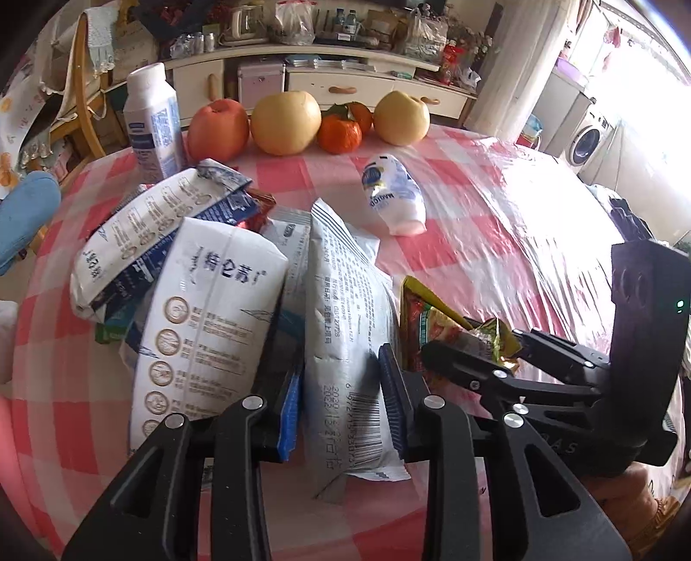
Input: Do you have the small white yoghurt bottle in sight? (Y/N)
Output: Y
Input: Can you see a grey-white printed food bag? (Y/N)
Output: Y
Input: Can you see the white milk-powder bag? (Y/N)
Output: Y
